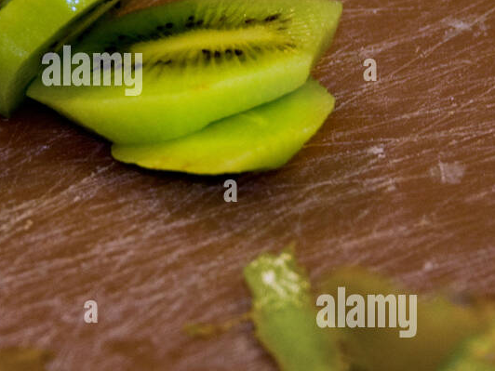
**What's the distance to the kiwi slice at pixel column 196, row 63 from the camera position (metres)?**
0.269 m

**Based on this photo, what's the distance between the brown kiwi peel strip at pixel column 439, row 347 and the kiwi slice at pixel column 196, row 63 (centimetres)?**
6.6 cm

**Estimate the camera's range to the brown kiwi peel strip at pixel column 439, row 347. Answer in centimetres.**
22.4 cm

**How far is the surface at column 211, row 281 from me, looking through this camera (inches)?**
9.7 in

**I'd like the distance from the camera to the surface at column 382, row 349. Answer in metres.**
0.225 m

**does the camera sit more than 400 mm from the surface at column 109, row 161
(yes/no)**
No

